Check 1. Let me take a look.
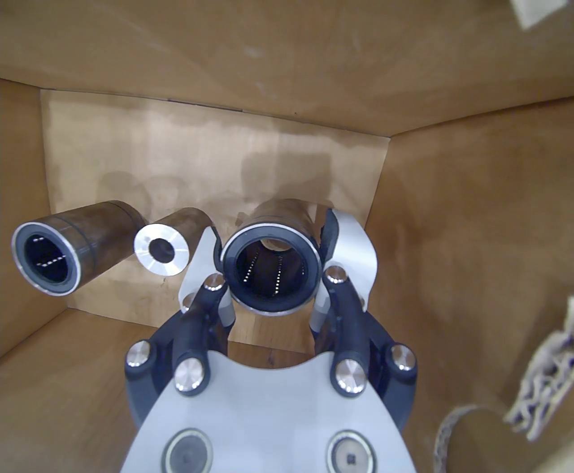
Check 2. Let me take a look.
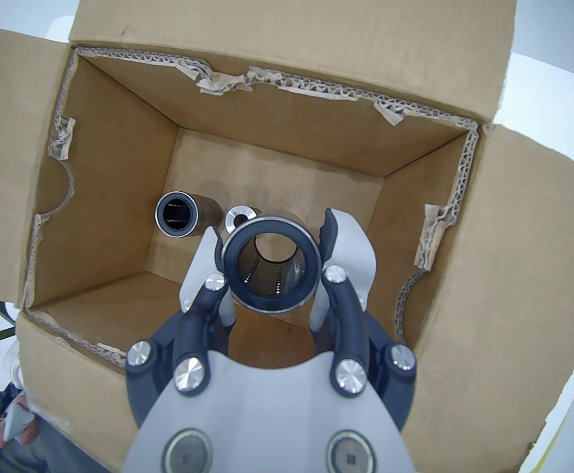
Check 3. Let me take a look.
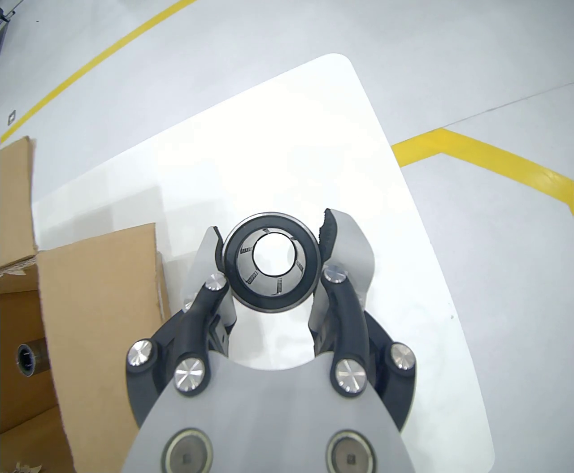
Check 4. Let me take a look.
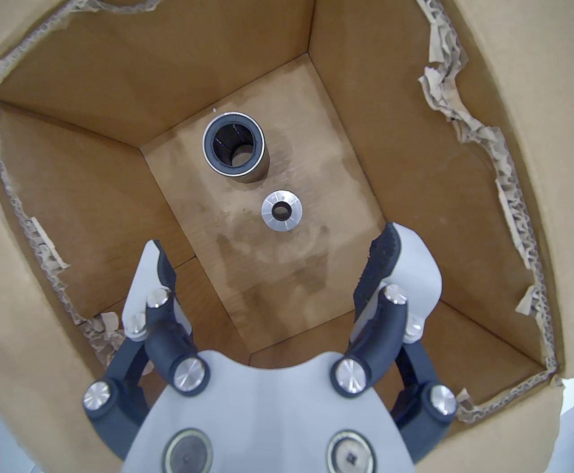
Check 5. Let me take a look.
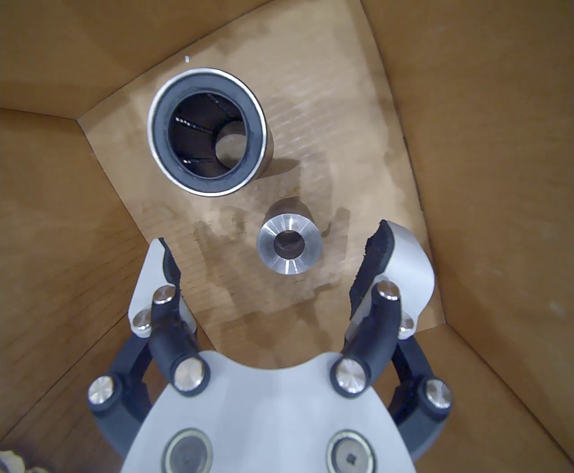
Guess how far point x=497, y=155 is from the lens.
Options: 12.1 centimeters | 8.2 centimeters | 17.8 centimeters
8.2 centimeters

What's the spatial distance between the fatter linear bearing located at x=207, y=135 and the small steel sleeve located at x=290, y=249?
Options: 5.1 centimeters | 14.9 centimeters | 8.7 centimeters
8.7 centimeters

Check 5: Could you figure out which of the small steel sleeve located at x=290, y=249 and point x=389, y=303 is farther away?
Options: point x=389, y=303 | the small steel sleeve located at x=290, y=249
the small steel sleeve located at x=290, y=249

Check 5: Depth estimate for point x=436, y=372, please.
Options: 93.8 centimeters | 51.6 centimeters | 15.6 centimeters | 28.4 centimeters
15.6 centimeters

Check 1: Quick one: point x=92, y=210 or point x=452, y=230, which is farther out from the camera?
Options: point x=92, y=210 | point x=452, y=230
point x=92, y=210

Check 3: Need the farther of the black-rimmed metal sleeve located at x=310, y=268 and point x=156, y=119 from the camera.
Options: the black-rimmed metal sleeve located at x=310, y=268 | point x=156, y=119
point x=156, y=119

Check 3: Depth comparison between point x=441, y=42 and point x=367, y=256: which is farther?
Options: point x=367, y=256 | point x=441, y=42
point x=441, y=42

